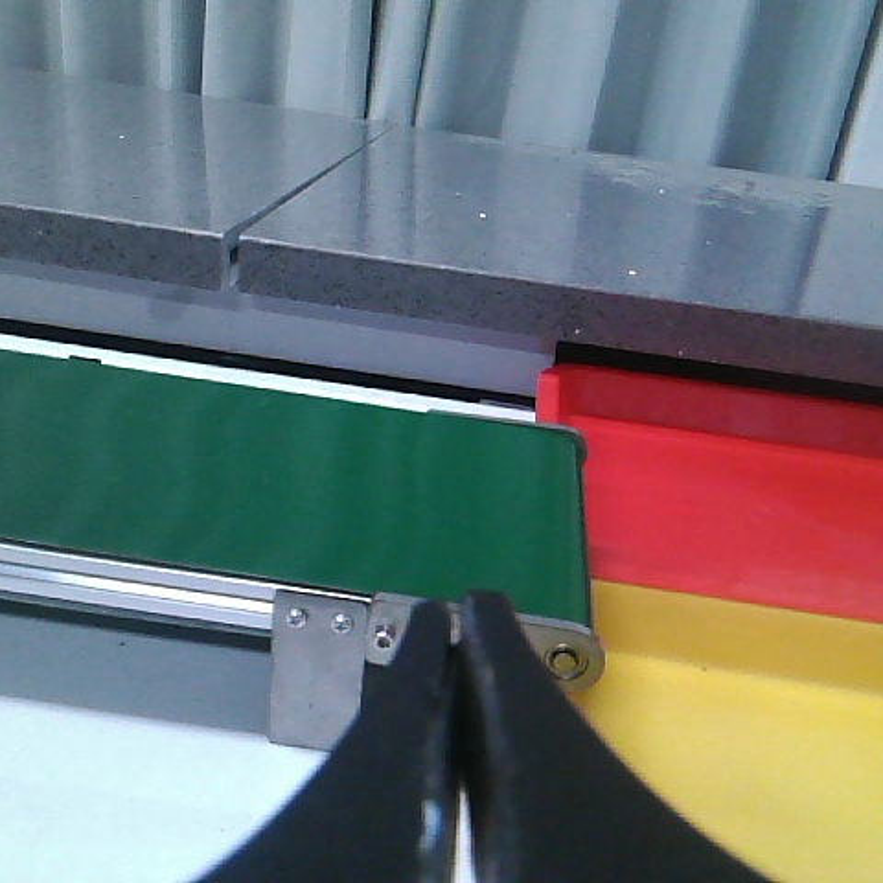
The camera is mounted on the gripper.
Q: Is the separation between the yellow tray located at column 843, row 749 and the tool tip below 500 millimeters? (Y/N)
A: Y
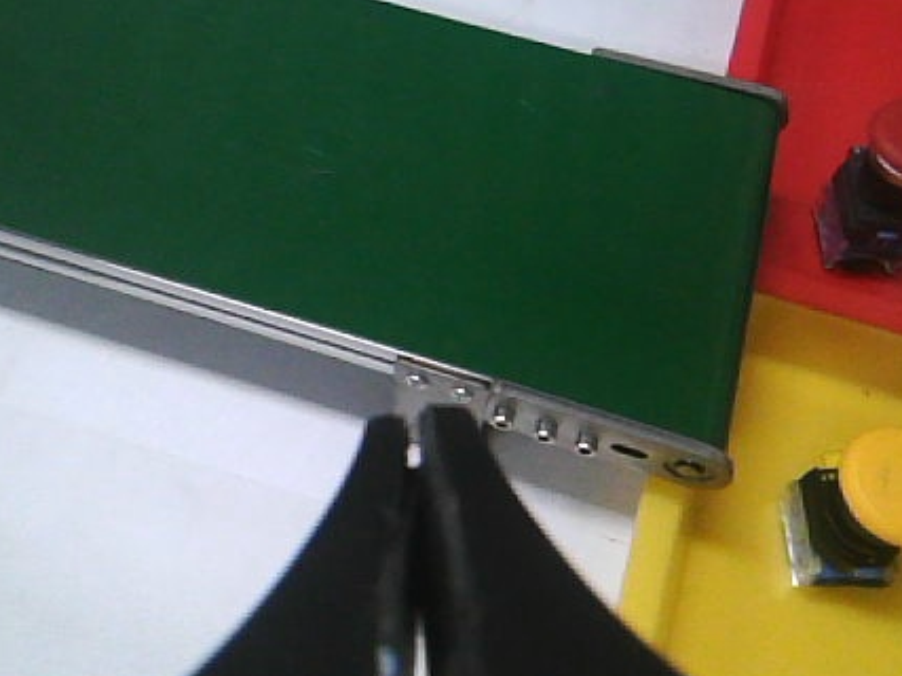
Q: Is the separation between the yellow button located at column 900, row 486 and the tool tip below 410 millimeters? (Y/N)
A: Y
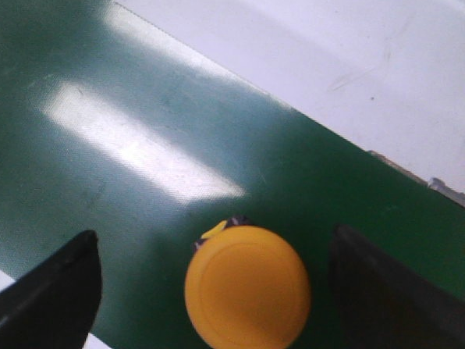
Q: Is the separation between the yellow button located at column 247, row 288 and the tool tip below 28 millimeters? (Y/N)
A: Y
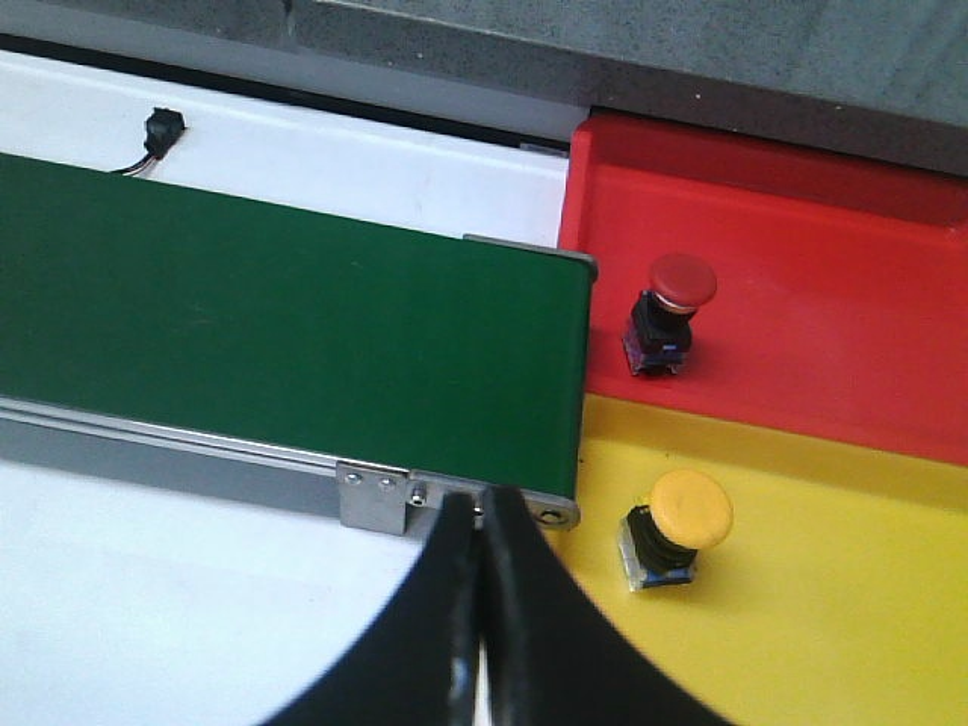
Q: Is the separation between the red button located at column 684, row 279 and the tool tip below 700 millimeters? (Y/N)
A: Y
